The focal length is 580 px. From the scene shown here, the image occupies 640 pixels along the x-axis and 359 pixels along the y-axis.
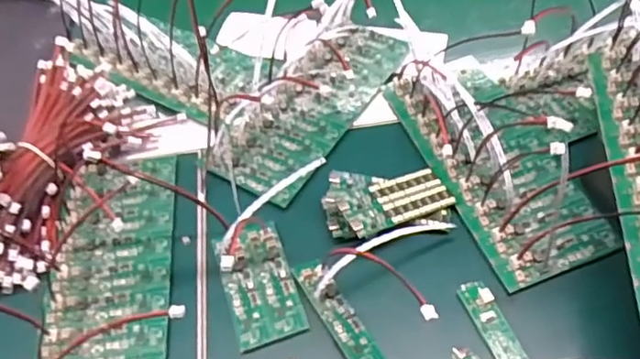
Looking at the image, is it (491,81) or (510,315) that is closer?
(510,315)

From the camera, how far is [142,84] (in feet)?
1.625

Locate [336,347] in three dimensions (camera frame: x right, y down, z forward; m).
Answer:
(0.010, 0.102, 0.353)

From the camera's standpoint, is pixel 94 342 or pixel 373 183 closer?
pixel 94 342

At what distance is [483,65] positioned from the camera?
1.575ft

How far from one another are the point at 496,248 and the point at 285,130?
180 millimetres

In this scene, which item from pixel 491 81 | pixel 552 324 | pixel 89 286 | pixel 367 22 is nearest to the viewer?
pixel 552 324

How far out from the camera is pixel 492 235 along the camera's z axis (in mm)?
384

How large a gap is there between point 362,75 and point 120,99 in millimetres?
194

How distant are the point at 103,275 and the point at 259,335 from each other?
0.118 meters

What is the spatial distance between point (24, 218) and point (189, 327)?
14.1 cm

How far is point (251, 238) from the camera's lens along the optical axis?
0.395 m

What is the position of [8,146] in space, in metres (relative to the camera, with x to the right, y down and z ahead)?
(-0.221, -0.024, 0.415)

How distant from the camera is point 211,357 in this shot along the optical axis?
35.8cm

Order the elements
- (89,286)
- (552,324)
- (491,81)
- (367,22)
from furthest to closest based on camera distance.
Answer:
(367,22), (491,81), (89,286), (552,324)

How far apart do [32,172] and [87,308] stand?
0.349ft

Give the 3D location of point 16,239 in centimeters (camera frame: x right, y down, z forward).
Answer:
(-20.6, 4.1, 39.5)

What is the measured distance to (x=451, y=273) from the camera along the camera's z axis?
14.90 inches

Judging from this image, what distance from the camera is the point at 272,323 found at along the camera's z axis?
1.192ft

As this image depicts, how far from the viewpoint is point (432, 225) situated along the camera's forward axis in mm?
390

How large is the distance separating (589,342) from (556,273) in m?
0.046

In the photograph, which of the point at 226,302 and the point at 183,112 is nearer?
the point at 226,302

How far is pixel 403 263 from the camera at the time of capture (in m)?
0.386
